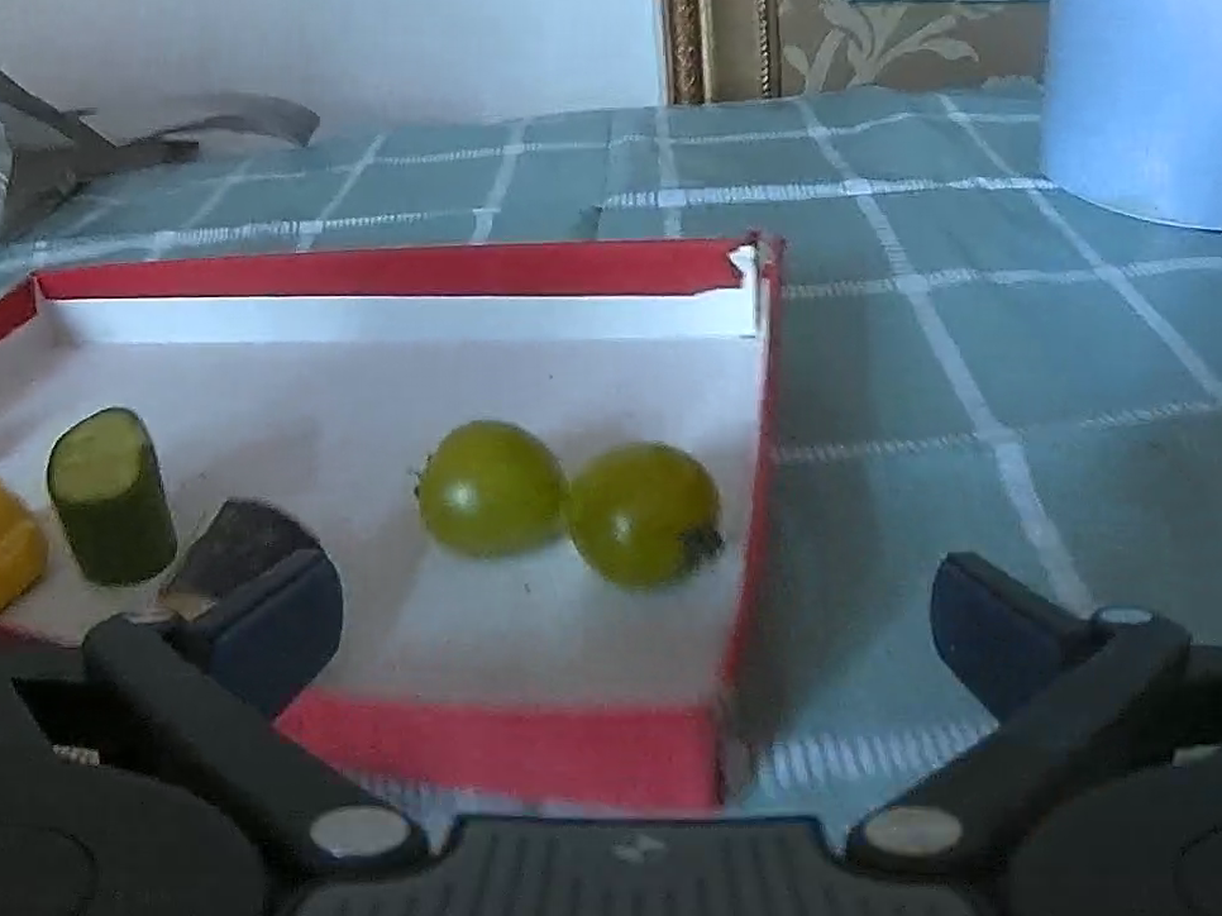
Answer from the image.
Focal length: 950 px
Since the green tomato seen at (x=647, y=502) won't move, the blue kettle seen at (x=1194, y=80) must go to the left in the image to meet it.
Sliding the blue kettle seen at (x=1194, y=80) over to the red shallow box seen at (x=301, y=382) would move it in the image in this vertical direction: down.
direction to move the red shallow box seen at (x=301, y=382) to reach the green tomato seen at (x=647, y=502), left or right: right
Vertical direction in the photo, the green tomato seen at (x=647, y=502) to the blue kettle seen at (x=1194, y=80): up.
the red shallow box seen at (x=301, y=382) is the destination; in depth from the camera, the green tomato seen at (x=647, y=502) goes farther
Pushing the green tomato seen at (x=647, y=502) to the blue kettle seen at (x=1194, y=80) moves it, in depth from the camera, farther
